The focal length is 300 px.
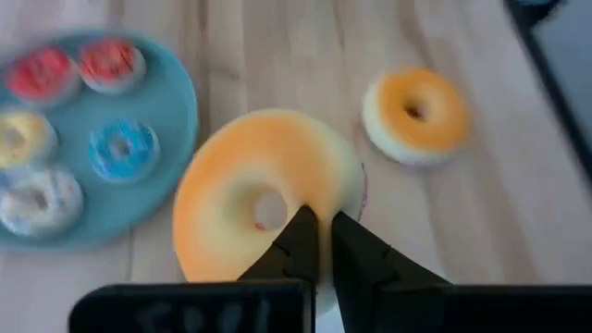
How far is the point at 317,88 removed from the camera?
262mm

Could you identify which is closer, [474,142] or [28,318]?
[28,318]

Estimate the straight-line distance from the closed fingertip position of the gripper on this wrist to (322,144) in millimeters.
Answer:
28

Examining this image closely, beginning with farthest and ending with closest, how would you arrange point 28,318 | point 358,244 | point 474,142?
1. point 474,142
2. point 28,318
3. point 358,244

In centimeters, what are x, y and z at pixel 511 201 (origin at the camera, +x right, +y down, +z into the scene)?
(16.6, 2.5, 23.1)

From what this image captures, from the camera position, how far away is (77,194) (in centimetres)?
20.7

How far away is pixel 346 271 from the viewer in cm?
7.8

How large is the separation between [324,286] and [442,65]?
0.847 ft

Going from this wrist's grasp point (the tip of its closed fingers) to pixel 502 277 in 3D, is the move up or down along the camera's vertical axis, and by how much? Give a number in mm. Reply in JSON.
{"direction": "down", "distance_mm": 58}

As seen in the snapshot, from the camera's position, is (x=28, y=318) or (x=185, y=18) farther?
(x=185, y=18)

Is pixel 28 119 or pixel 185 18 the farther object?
pixel 185 18

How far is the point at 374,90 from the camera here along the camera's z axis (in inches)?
9.35

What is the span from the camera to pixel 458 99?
0.23 m

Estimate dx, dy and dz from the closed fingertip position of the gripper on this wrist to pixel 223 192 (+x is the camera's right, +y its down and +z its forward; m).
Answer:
(-0.039, -0.010, 0.005)

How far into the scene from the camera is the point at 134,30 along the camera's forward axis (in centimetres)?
27.7

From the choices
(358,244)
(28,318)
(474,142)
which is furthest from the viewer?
(474,142)

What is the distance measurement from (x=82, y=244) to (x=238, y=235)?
145mm

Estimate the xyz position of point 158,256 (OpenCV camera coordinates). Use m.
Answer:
(-0.098, 0.061, 0.209)

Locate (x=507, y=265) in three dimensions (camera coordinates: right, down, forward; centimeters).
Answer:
(15.0, 7.0, 21.3)

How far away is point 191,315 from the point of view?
0.04 metres

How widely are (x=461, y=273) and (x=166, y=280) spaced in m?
0.20

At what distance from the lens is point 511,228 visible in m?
0.22

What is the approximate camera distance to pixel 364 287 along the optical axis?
0.213 feet

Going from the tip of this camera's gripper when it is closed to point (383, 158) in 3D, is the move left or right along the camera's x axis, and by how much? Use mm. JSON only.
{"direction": "right", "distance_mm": 58}

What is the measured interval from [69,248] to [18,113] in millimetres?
117

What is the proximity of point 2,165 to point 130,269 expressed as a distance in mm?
119

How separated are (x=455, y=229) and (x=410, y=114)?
93mm
